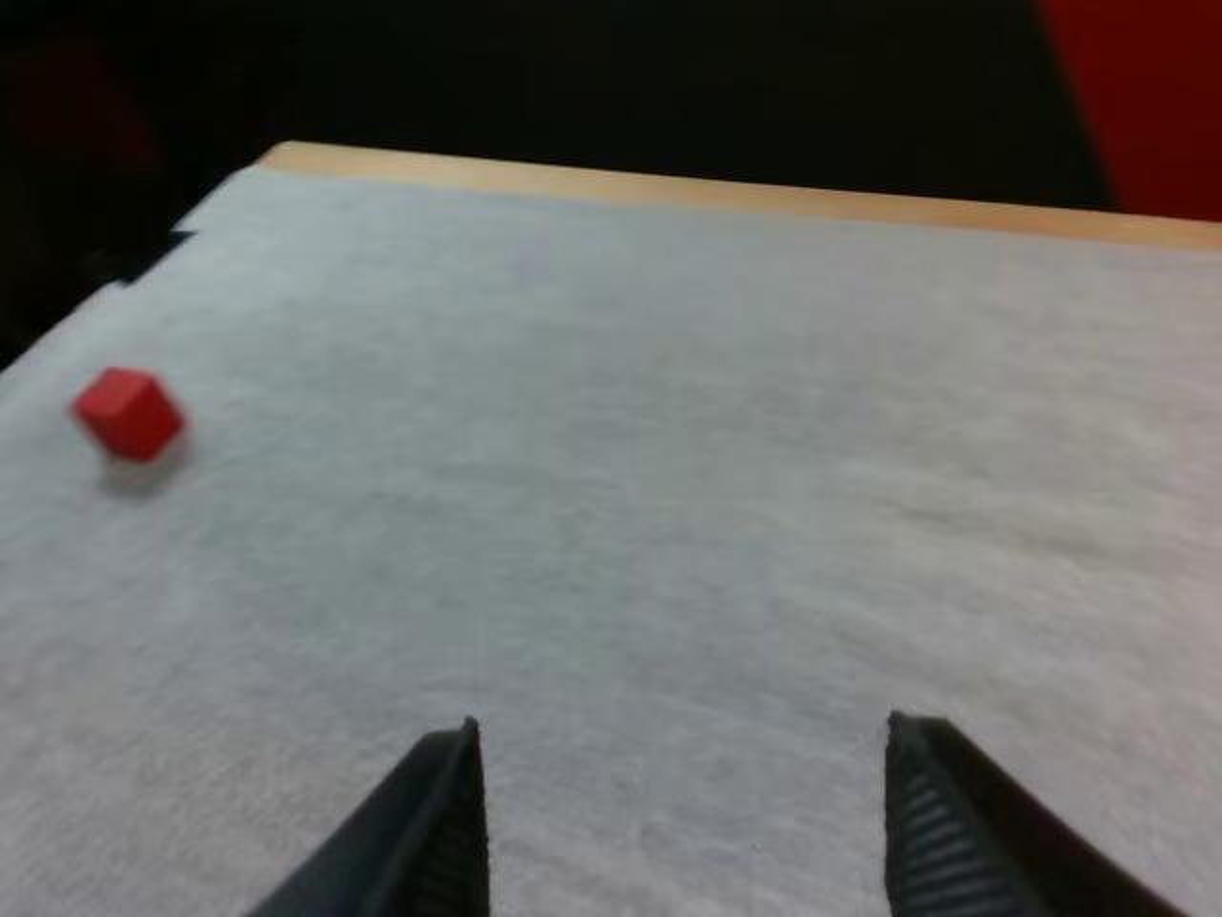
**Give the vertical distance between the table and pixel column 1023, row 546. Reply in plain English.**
Measured up from the table, pixel column 1023, row 546 is at 0.0 inches.

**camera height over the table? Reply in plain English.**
The camera is 16.4 inches above the table.

